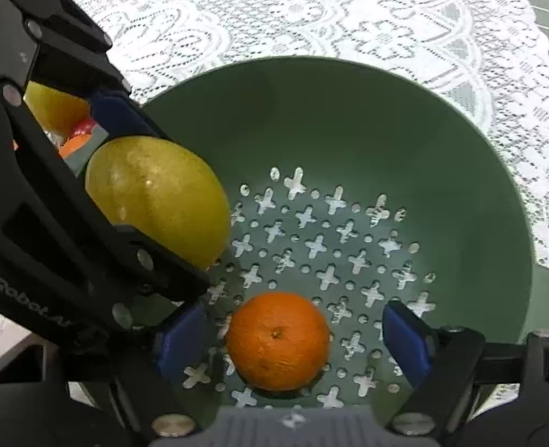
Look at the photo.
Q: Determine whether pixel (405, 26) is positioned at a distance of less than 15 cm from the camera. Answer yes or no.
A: No.
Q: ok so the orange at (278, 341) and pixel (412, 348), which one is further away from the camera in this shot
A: The farther one is the orange at (278, 341).
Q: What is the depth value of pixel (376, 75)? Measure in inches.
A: Depth: 7.5 in.
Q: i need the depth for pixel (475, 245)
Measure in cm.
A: 17.0 cm.
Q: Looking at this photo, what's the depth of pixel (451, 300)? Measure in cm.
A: It's 18.3 cm away.
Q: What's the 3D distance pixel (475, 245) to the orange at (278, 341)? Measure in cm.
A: Close to 9.8 cm.
